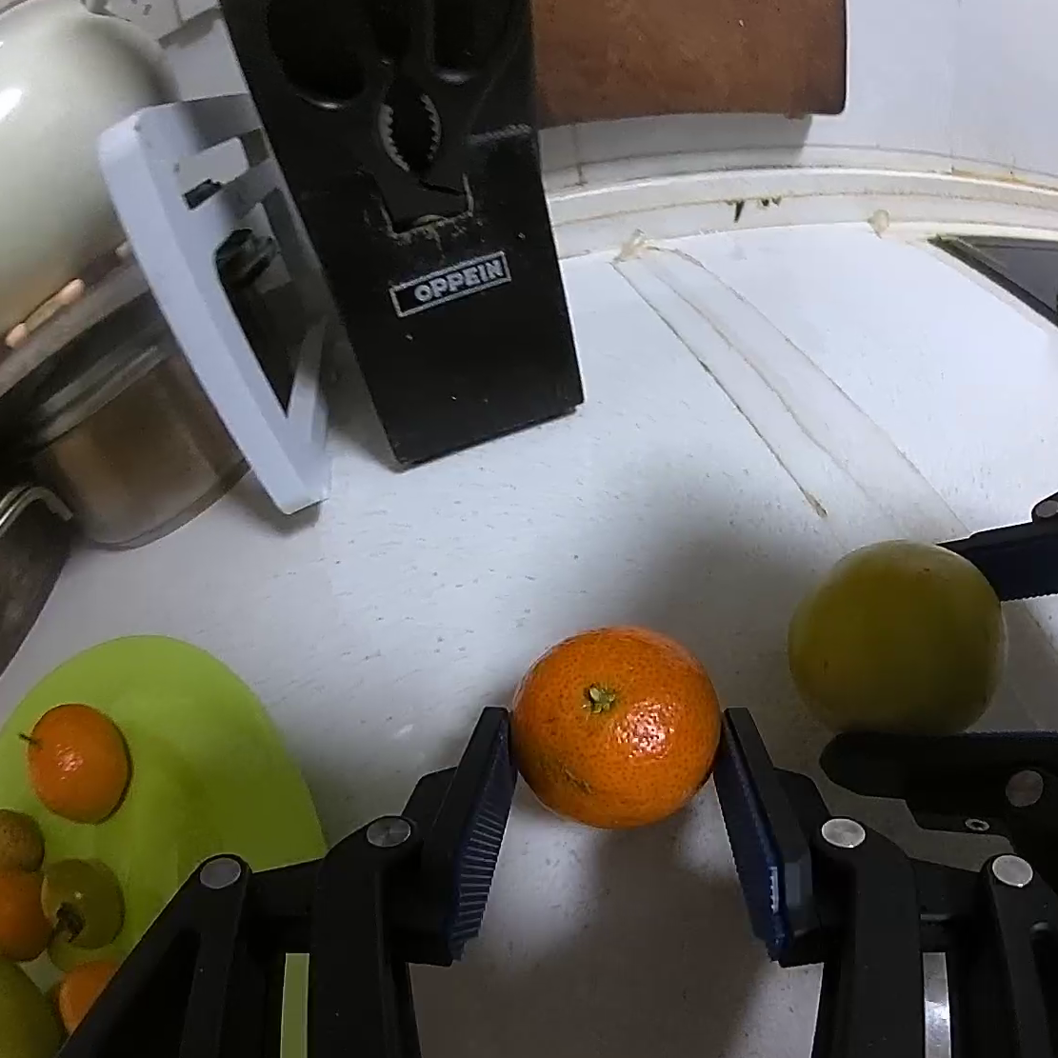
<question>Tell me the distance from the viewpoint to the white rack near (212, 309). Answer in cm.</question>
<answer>~13.0 cm</answer>
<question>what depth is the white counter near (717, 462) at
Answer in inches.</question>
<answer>~8.3 in</answer>
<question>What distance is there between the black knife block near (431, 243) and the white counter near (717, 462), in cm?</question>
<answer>~12.8 cm</answer>
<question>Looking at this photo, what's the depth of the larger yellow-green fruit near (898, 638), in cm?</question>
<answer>~10.2 cm</answer>
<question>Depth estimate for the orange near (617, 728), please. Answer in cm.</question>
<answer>~9.9 cm</answer>
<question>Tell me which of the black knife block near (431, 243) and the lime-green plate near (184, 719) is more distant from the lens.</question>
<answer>The black knife block</answer>
